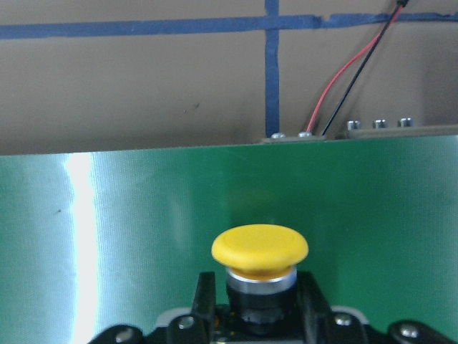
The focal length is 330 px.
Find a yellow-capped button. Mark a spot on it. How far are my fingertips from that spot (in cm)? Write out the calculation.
Where the fingertips would meet: at (255, 294), depth ≈ 16.0 cm
Yellow-capped button: at (255, 251), depth ≈ 13.8 cm
Forward = object depth − fingertip depth = 13.8 − 16.0 = -2.2 cm
Right of the fingertips ≈ -0.2 cm
Down from the fingertips ≈ -2.6 cm
Straight-line distance = √(forward² + right² + down²) = √((-2.2)² + (-0.2)² + (-2.6)²) = 3.4 cm
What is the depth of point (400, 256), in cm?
18.1
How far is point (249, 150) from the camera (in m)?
0.177
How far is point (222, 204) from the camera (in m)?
0.181
